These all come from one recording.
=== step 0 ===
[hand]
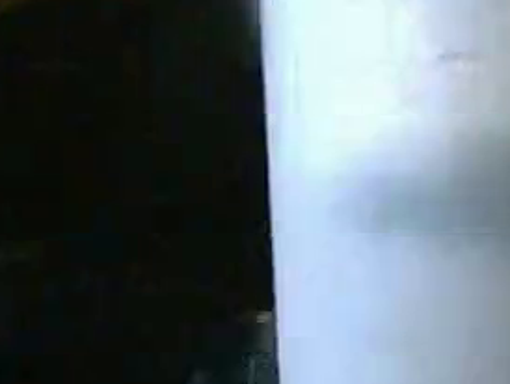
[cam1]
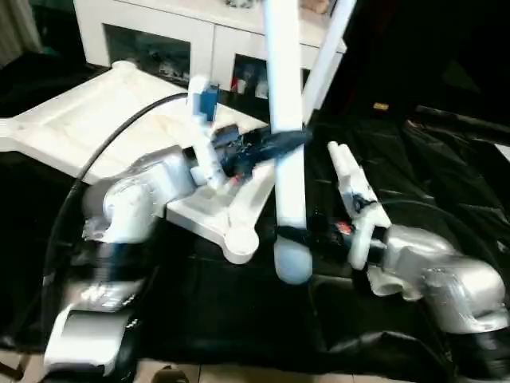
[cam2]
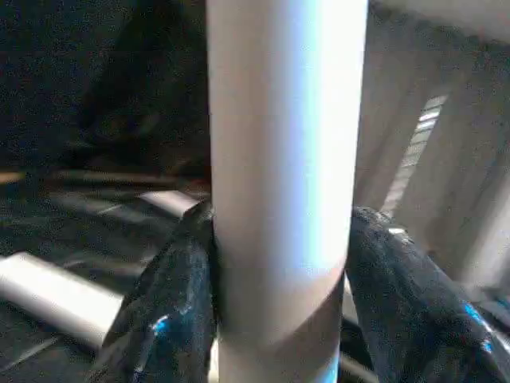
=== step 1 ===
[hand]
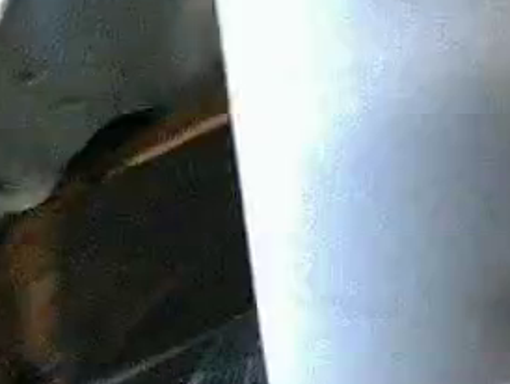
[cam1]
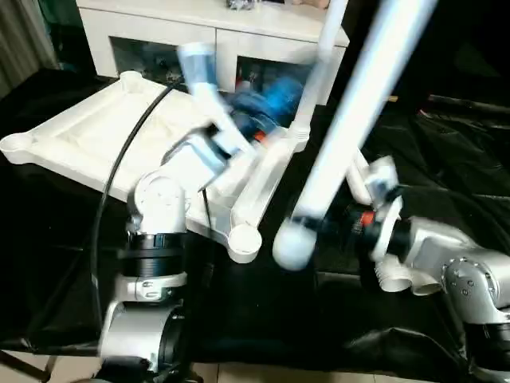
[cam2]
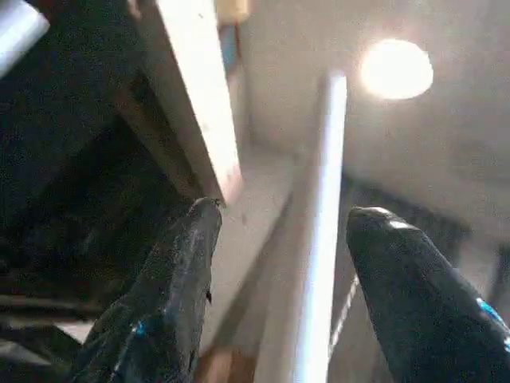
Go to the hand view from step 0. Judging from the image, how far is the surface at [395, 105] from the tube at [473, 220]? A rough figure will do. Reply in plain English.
Around 1 centimetre, point to point.
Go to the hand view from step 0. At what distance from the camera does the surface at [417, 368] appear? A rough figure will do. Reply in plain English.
I'd say 6 centimetres.
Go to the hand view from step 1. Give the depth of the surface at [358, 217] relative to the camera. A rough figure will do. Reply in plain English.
Depth: 5 centimetres.
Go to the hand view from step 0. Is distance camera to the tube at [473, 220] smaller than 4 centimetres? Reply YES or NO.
NO
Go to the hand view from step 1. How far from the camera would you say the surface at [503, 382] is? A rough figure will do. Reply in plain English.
Roughly 5 centimetres.
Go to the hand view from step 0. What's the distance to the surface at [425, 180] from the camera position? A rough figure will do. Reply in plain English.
Approximately 6 centimetres.
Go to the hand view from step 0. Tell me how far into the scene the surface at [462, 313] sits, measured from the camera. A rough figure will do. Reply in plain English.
Around 6 centimetres.
